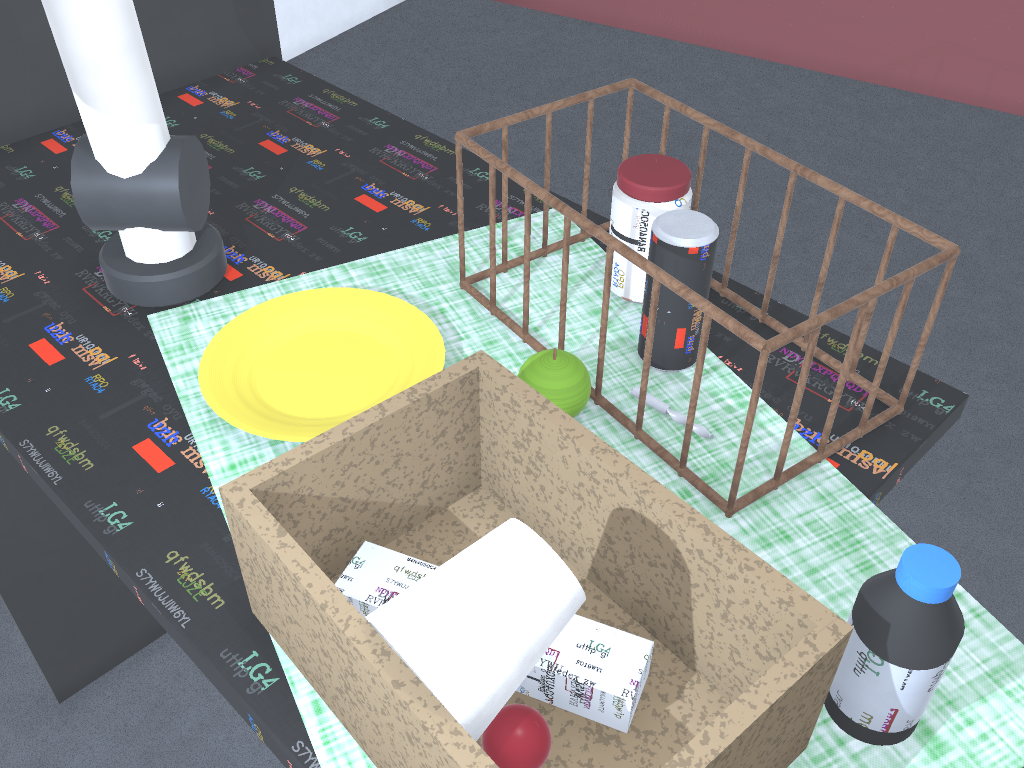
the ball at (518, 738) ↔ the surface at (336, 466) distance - 19.8 centimetres.
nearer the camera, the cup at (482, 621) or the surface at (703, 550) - The cup at (482, 621).
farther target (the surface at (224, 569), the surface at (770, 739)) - The surface at (224, 569).
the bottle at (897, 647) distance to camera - 52.4 centimetres.
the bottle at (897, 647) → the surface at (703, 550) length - 11.3 centimetres.
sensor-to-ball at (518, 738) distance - 53.9 centimetres.
